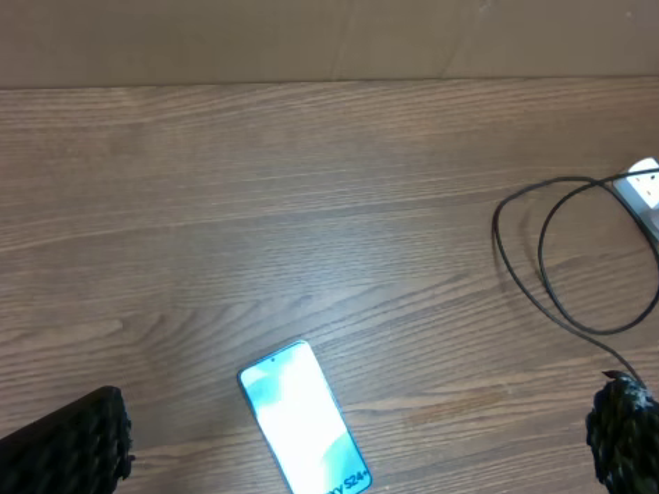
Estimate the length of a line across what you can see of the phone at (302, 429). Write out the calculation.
Real size ~ 7.4 cm
Edges: (269, 446), (339, 412)
Size in pixels = sqrt((339 - 269)**2 + (446 - 412)**2) = 78 px
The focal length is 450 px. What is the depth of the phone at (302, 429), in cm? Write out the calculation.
Depth = focal length * real size / size in pixels = 450 * 7.4 / 78 = 42.7 cm
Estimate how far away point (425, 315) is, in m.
0.505
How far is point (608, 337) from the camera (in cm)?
55.0
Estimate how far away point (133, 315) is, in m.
0.440
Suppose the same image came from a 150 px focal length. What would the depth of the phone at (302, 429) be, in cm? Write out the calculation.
Depth = focal length * real size / size in pixels = 150 * 7.4 / 78 = 14.2 cm
